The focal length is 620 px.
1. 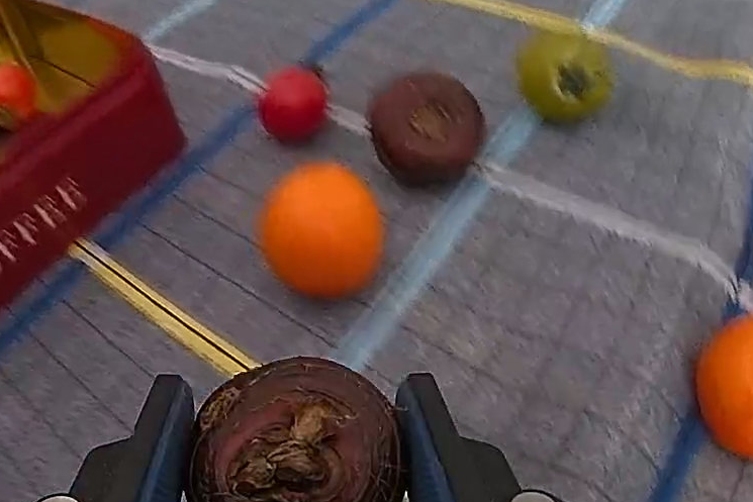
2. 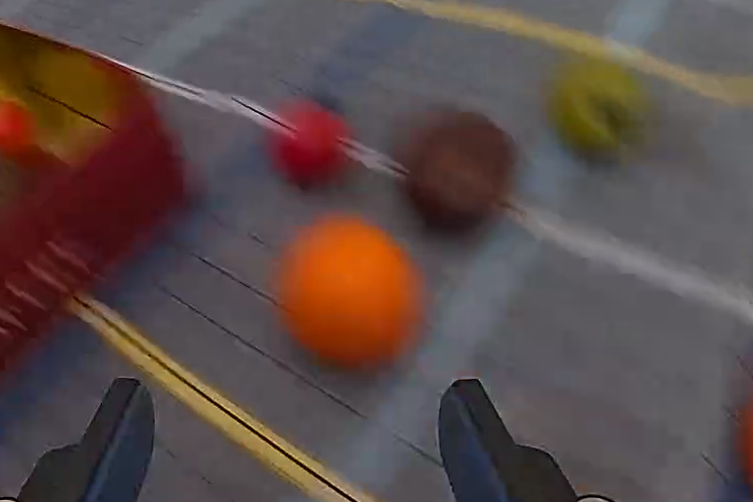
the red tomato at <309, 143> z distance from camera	21.6 centimetres
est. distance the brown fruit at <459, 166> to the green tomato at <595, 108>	5.7 centimetres
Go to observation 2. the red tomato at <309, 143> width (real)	2.8 centimetres
